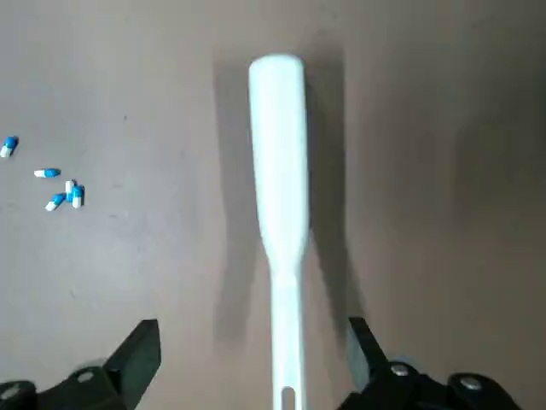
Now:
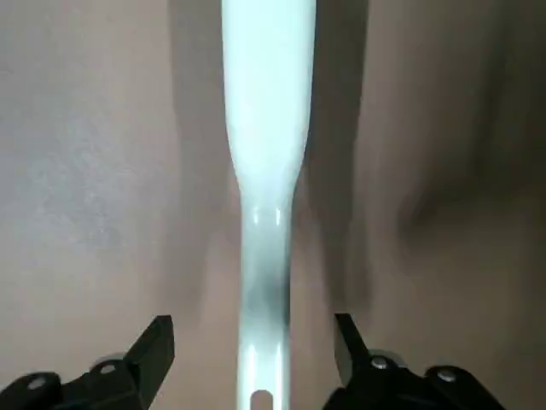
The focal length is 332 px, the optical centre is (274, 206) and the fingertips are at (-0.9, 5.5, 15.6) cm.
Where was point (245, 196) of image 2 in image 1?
[272, 268]
